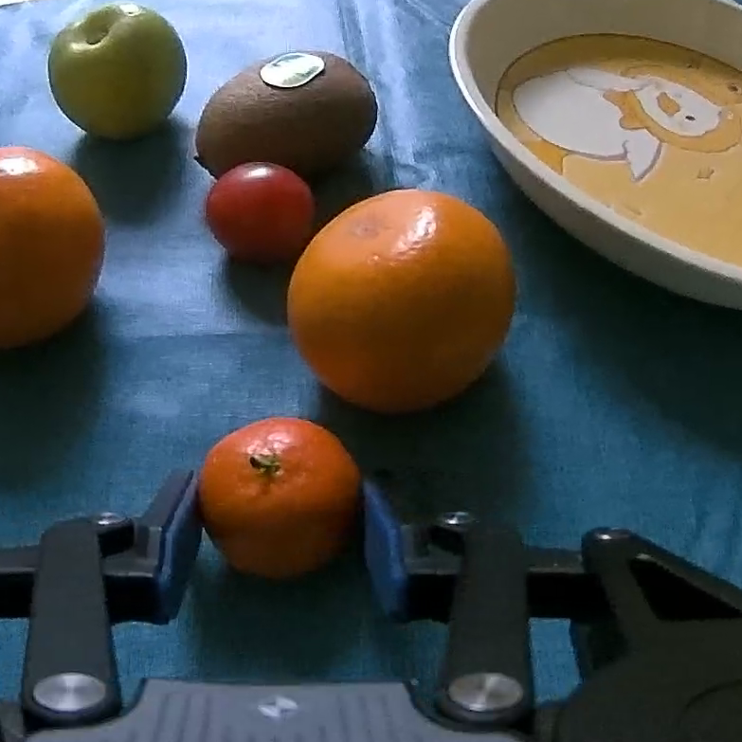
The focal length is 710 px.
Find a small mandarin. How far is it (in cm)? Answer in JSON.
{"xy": [280, 497], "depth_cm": 12.7}
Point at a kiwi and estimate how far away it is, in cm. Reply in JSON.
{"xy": [287, 113], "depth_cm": 22.3}
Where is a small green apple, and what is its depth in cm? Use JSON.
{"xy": [117, 70], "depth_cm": 24.3}
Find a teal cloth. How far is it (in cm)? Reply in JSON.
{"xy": [598, 459], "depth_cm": 17.2}
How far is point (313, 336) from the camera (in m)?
0.174
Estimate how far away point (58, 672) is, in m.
0.061
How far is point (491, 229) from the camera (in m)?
0.168
